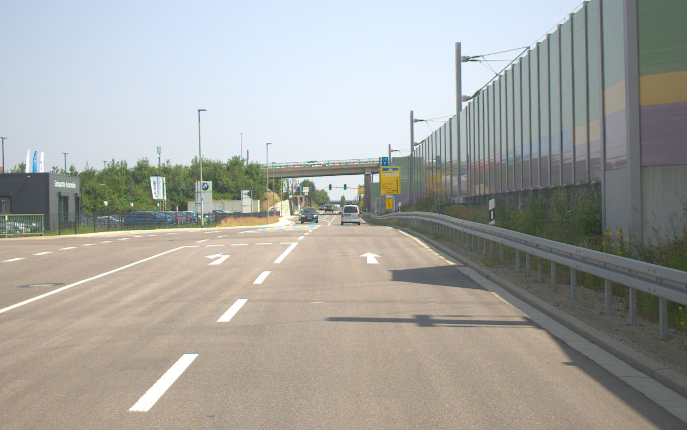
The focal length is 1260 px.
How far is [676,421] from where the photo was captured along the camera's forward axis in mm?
8655

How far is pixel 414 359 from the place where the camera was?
38.3ft

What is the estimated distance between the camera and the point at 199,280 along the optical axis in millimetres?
22267

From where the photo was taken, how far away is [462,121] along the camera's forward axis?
74090mm

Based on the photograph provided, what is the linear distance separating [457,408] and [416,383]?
1251 millimetres

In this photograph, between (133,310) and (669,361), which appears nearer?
(669,361)

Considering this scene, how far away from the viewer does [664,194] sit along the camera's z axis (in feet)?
68.3

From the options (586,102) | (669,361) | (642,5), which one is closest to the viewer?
(669,361)

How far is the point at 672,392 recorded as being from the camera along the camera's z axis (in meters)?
10.1

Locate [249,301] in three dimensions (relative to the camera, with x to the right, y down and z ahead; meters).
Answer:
(-1.32, 1.20, 17.66)

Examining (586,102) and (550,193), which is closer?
(586,102)

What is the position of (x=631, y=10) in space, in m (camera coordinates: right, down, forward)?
(5.00, -3.51, 21.77)

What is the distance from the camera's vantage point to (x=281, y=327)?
14.4 meters

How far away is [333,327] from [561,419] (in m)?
5.90

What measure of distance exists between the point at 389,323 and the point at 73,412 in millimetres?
6621

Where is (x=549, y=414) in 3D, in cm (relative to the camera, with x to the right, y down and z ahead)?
(147, 141, 898)

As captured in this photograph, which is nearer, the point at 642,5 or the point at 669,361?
the point at 669,361

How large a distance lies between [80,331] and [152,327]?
2.71 feet

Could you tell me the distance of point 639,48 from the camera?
69.2 feet

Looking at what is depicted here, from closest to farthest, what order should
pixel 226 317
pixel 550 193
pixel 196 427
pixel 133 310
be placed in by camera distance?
pixel 196 427
pixel 226 317
pixel 133 310
pixel 550 193

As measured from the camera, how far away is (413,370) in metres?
11.0

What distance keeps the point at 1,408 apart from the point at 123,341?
13.1ft

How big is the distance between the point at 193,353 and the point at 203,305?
17.3 feet
